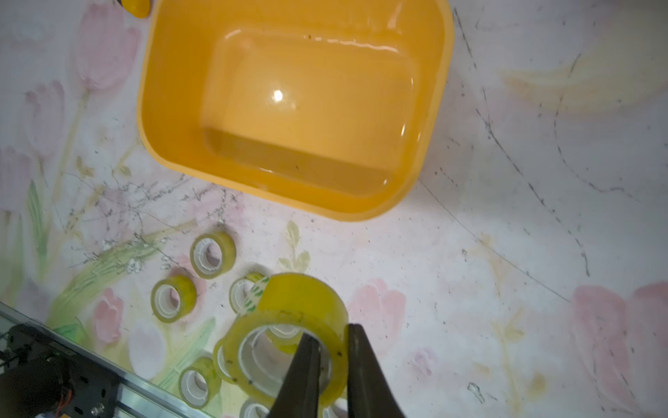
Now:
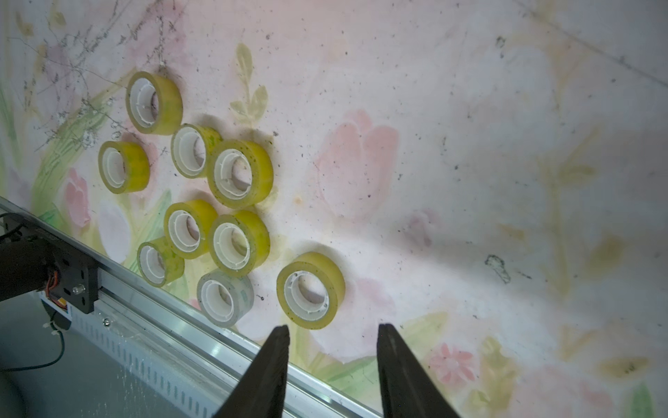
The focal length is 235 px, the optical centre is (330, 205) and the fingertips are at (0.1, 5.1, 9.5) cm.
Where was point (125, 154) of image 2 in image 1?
[181, 290]
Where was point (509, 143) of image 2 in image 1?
[474, 311]
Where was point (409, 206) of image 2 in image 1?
[415, 346]
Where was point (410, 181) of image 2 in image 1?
[415, 329]
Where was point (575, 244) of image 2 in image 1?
[520, 378]
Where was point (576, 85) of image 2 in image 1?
[507, 283]
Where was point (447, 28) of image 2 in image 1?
[433, 239]
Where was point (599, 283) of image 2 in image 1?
[537, 403]
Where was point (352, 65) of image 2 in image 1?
[373, 249]
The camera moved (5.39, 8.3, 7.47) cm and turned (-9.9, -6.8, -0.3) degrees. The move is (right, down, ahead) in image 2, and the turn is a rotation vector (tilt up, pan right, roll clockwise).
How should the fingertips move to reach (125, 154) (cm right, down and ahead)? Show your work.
Same point in image 1: (181, 290)
Lens distortion: small
Corrected for the turn = (181, 290) rotated by (9.9, 6.8, 0.3) degrees = (223, 242)
Parallax in x = 223 − 125 = 98 px
Pixels from centre = 223 − 330 = -107 px
Depth = (focal length × move right − pixels from centre × move ahead) ÷ parallax = (235 × 5.39 − (-107) × 7.47) ÷ 98 = (1266.65 − (-799.29)) ÷ 98 = 2065.94 ÷ 98 = 21.1 cm
Right of the camera ≈ -18.5 cm
Down from the camera ≈ -4.2 cm
Offset = (right, down, depth) − fingertips = (-18.5, -4.2, 21.1) − (0.1, 5.1, 9.5) = (-18.6, -9.3, 11.6) cm
Is that point where the fingertips would close? no
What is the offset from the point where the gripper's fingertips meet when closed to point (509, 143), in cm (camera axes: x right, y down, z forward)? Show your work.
Same point in image 1: (474, 311)
Lens distortion: small, but non-square pixels can throw off triangulation
Depth ≈ 12.6 cm
Right of the camera ≈ 9.6 cm
Down from the camera ≈ -3.1 cm
Offset = (right, down, depth) − fingertips = (9.6, -3.1, 12.6) − (0.1, 5.1, 9.5) = (9.5, -8.2, 3.1) cm
Is that point where the fingertips would close? no
